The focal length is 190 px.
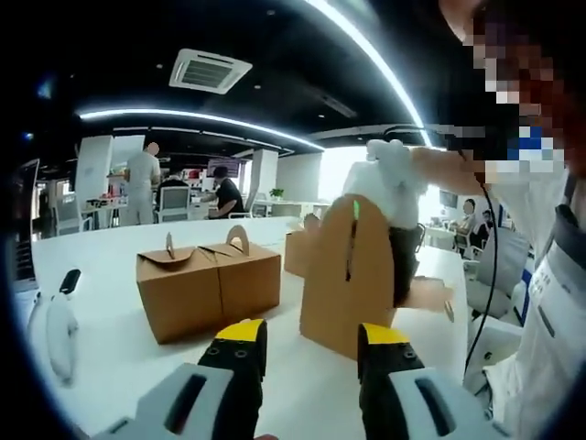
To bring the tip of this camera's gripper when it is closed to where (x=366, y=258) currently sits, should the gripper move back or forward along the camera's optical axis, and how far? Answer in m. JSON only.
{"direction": "forward", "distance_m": 0.035}

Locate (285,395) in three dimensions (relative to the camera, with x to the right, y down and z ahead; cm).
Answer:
(-1.9, 14.1, 12.7)

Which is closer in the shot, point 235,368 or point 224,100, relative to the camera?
point 235,368

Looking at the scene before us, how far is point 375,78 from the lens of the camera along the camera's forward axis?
191.1 centimetres

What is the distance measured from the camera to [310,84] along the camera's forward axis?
2.272 metres

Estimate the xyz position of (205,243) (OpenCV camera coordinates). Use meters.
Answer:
(-0.324, 0.026, 0.562)

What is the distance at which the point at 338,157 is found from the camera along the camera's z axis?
197.68 inches

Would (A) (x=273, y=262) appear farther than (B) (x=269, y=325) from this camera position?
Yes

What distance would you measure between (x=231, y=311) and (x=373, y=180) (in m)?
0.219

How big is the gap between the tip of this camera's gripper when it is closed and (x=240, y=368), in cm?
6.7

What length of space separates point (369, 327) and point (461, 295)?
1.267 feet

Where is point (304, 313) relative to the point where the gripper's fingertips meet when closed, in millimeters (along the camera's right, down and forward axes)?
(0, 41, 89)

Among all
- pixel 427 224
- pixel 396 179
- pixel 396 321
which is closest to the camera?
pixel 396 179

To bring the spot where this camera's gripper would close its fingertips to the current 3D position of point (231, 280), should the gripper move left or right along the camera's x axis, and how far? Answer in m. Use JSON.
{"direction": "left", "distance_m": 0.087}

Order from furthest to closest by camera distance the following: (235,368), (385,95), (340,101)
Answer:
1. (340,101)
2. (385,95)
3. (235,368)

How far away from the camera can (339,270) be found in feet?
0.583

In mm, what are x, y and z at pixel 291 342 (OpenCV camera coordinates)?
(-17, 126, 203)

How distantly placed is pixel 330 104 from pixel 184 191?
281.4 centimetres

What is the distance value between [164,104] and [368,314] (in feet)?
13.126

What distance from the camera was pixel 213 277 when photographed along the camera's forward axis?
196 mm

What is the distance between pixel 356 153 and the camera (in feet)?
15.752

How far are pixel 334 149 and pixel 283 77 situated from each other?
3.191 metres

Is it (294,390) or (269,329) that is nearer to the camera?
(294,390)

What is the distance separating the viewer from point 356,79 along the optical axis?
202.1 cm

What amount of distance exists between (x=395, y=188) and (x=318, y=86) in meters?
3.122

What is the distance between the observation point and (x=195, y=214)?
2433mm

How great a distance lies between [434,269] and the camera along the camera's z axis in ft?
1.586
